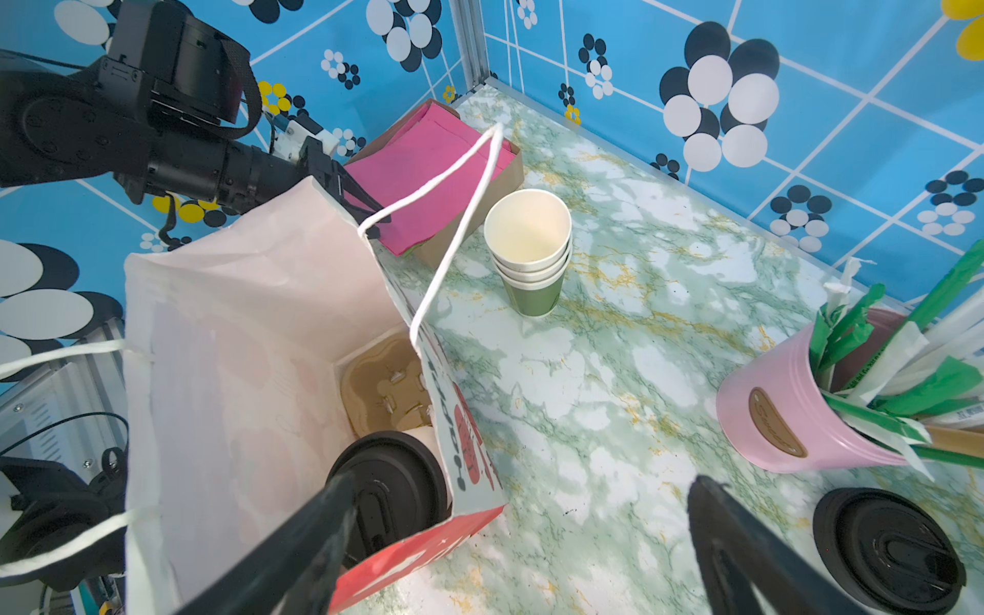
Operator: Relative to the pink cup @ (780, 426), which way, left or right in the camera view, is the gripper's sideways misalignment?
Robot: left
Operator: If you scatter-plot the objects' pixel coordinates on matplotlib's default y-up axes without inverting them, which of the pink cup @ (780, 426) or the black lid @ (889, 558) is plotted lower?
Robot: the pink cup
